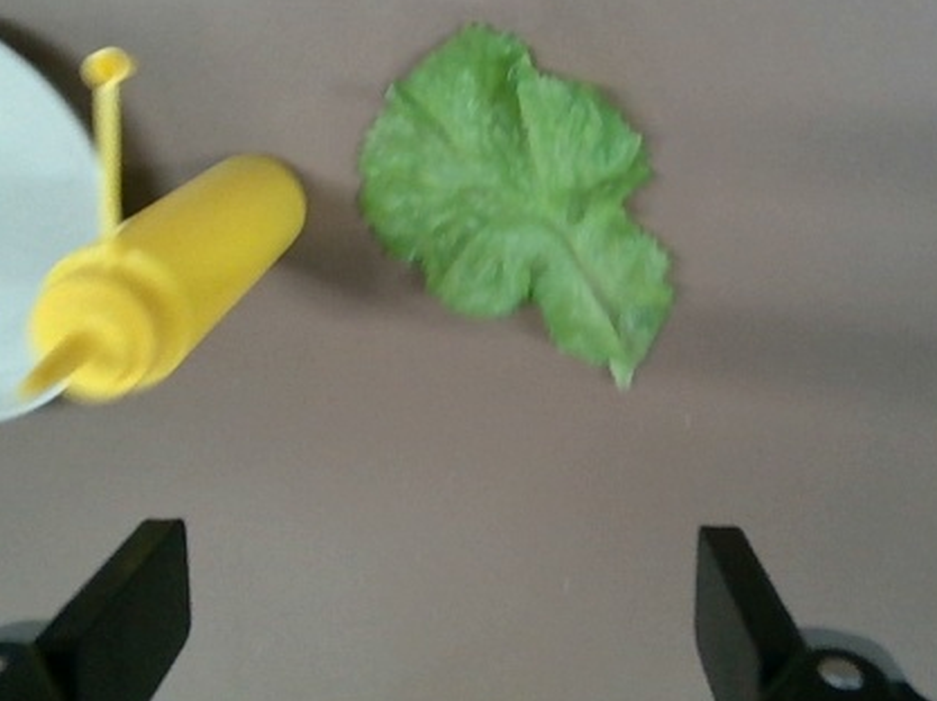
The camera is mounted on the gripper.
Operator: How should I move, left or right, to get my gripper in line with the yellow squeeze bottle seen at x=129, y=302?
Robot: Going by the photo, left.
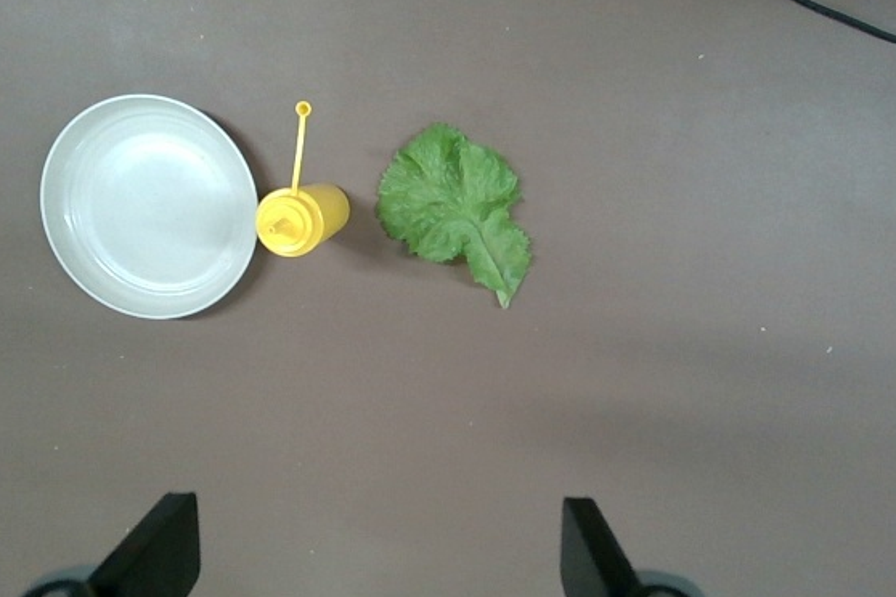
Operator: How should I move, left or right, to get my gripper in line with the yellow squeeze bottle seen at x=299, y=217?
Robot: Going by the photo, left.
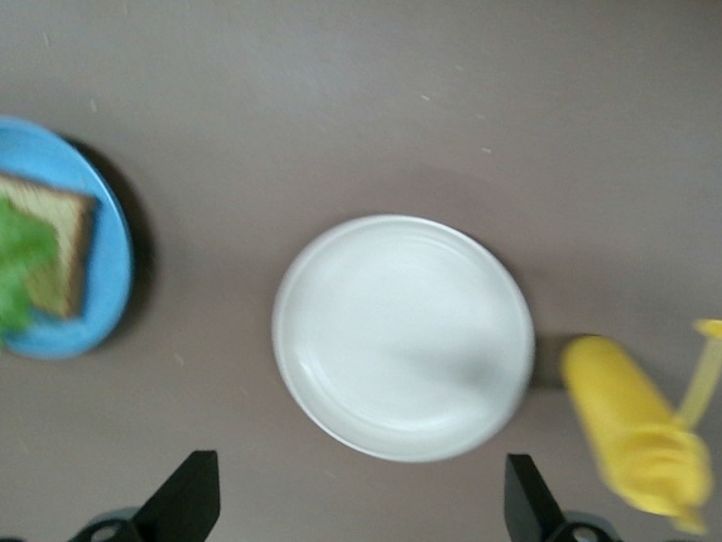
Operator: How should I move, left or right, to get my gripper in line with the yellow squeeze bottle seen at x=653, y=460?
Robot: Going by the photo, right.
